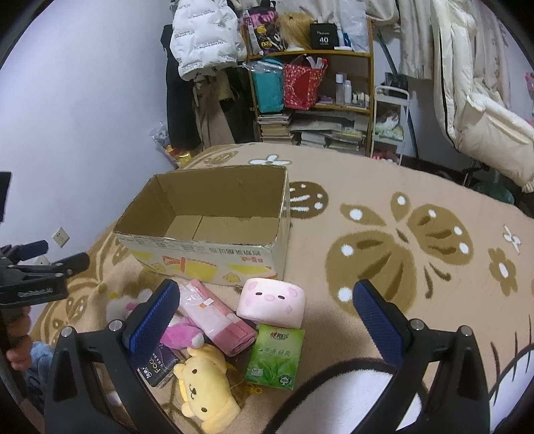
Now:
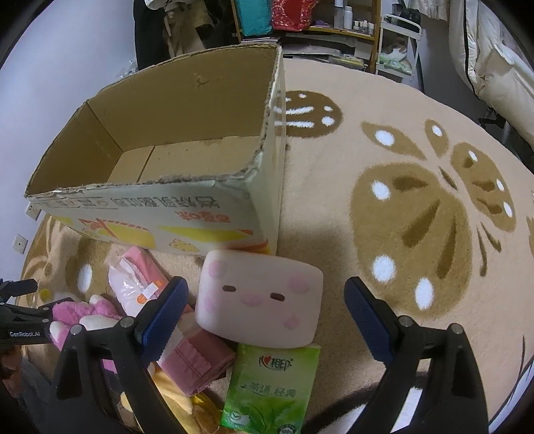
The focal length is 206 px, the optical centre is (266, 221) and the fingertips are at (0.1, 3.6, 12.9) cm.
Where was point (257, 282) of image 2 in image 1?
[272, 290]
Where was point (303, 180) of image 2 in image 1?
[299, 247]
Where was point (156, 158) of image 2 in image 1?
[205, 224]
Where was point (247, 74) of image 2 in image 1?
[269, 183]
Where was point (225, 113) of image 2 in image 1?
[254, 203]
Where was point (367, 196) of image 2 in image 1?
[337, 254]
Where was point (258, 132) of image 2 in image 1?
[273, 217]
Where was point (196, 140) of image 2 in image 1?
[233, 216]
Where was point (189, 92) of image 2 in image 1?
[233, 189]
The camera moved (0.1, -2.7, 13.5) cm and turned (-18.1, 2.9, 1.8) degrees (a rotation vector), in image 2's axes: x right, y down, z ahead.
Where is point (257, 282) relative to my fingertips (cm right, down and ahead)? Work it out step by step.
Same point in image 1: (272, 290)
Lens distortion: too large to triangulate
Depth by eye ≈ 10.4 cm
Right of the camera = (x - centre x) × depth / focal length = (257 - 266) × 10.4 / 206 = -0.5 cm
Down from the camera = (y - centre y) × depth / focal length = (282 - 221) × 10.4 / 206 = 3.1 cm
Offset = (right, down, depth) - fingertips = (-0.5, 3.1, 10.4) - (0.1, 3.6, 12.9) = (-0.6, -0.5, -2.5) cm
Between the fingers? maybe
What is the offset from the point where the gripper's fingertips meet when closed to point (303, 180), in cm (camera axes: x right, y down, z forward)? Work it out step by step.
Same point in image 1: (299, 247)
Lens distortion: small
Corrected for the turn = (299, 247) rotated by (18.1, -2.9, -1.8) degrees = (288, 180)
Parallax in x = 288 - 303 = -15 px
Pixels from centre = 288 - 266 = 22 px
Depth = (focal length × move right - pixels from centre × move ahead) / parallax = (206 × 0.1 - 22 × 13.5) / (-15) = (20.6 - 297) / (-15) = -276.4 / (-15) = 18.4 cm
Right of the camera = (x - centre x) × depth / focal length = (303 - 266) × 18.4 / 206 = 3.3 cm
Down from the camera = (y - centre y) × depth / focal length = (180 - 221) × 18.4 / 206 = -3.7 cm
Offset = (right, down, depth) - fingertips = (3.3, -3.7, 18.4) - (0.1, 3.6, 12.9) = (3.2, -7.3, 5.5) cm
Between the fingers? no
